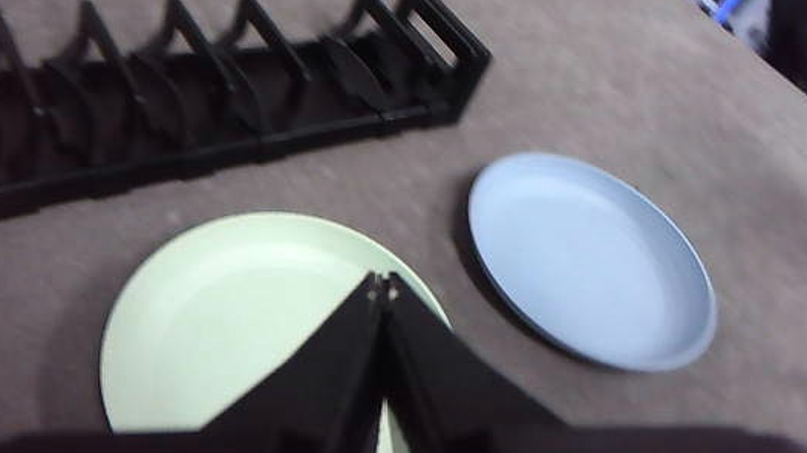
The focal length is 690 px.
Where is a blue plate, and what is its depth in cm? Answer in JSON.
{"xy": [591, 256], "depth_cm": 55.2}
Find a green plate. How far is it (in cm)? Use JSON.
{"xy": [233, 316], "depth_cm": 41.1}
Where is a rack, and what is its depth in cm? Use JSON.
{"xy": [179, 103], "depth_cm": 48.8}
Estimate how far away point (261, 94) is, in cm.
53.7
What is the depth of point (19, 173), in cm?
41.0
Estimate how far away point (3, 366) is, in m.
0.353
